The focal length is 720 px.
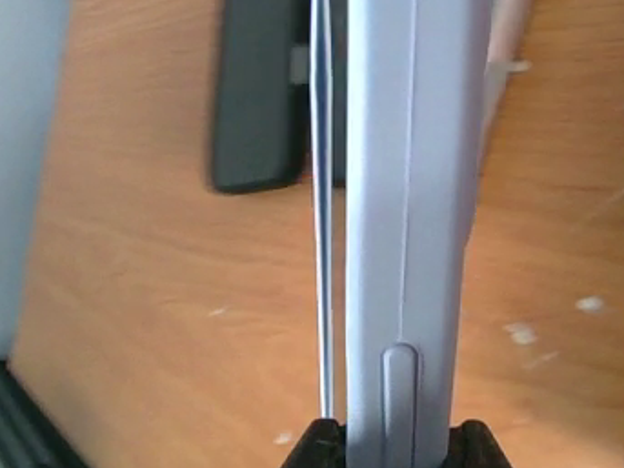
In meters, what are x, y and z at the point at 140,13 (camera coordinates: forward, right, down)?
(0.496, -0.116, -0.151)

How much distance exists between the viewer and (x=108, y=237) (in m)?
0.499

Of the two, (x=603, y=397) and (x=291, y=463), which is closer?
(x=291, y=463)

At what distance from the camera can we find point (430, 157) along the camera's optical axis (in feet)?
0.203

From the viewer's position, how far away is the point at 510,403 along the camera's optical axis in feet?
0.703

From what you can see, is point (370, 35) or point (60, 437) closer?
point (370, 35)

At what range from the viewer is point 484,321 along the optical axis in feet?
0.738

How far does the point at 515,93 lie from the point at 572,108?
0.076 ft

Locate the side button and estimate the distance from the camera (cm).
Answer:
(399, 408), 7.2 cm

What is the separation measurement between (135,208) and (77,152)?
0.136 metres

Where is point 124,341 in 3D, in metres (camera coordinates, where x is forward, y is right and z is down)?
(0.457, -0.115, 0.066)

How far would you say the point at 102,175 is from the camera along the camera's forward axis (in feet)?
1.711

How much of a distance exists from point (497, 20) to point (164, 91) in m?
0.276

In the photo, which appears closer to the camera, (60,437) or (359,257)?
(359,257)

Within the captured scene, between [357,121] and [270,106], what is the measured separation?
0.265m

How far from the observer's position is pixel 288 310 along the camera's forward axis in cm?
31.6

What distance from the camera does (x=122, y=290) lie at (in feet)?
1.536

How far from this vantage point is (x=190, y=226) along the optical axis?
40.1 centimetres
